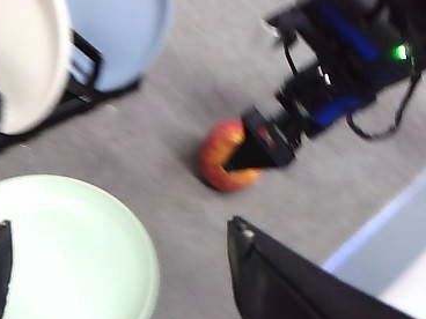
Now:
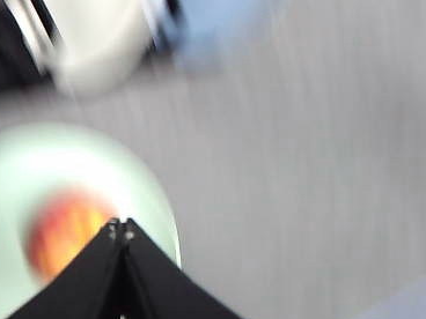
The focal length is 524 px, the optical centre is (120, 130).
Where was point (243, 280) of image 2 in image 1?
[209, 265]
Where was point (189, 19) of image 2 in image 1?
[108, 66]
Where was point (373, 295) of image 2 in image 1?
[320, 252]
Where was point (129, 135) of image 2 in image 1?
[84, 173]
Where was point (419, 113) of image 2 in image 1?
hidden
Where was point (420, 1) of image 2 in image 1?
hidden
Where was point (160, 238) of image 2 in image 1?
[130, 246]
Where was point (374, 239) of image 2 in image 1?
[309, 209]
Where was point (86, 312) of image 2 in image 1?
on the gripper
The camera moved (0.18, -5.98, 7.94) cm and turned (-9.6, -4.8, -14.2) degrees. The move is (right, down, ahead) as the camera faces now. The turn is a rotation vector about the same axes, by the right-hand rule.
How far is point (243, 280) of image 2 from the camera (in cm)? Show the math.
Same point in image 1: (209, 265)
Lens distortion: small
Corrected for the turn = (209, 265) rotated by (9.6, 4.8, 14.2) degrees = (226, 199)
Shift in y = 199 - 280 = -81 px
Pixels from centre = 199 - 130 = 69 px
Depth = (focal length * move down - pixels from centre * move ahead) / shift = (524 * (-5.98) - 69 * 7.94) / (-81) = (-3133.52 - 547.86) / (-81) = -3681.38 / (-81) = 45.4 cm
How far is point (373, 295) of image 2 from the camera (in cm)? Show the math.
Same point in image 1: (320, 252)
Lens distortion: small
Corrected for the turn = (320, 252) rotated by (9.6, 4.8, 14.2) degrees = (338, 216)
Shift in y = 216 - 295 = -79 px
Pixels from centre = 216 - 130 = 86 px
Depth = (focal length * move down - pixels from centre * move ahead) / shift = (524 * (-5.98) - 86 * 7.94) / (-79) = (-3133.52 - 682.84) / (-79) = -3816.36 / (-79) = 48.3 cm
